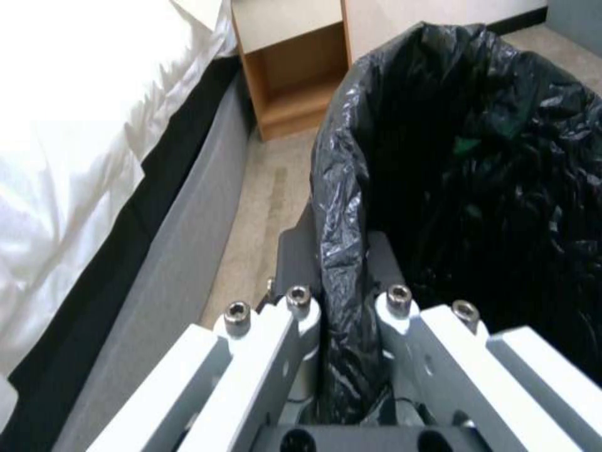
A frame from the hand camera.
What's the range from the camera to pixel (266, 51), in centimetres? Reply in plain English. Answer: Pixel (266, 51) lies at roughly 138.7 centimetres from the camera.
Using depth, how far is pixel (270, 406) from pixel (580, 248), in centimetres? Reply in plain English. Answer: In the real scene, pixel (270, 406) and pixel (580, 248) are separated by 19.5 centimetres, point to point.
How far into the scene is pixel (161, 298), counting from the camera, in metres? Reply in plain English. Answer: The depth of pixel (161, 298) is 0.618 metres.
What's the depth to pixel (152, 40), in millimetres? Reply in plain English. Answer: In camera coordinates, pixel (152, 40) has a depth of 634 millimetres.
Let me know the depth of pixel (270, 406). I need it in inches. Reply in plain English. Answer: Looking through the camera, pixel (270, 406) is about 2.9 inches away.
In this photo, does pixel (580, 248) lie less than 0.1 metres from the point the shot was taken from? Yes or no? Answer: no
